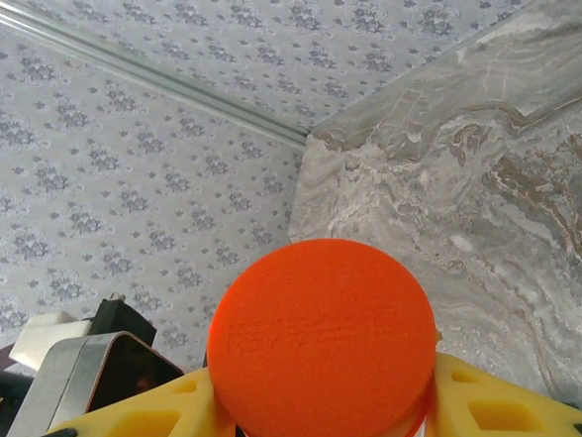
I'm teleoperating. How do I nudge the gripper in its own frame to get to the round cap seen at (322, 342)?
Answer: 0 millimetres left, 18 millimetres up, 6 millimetres back
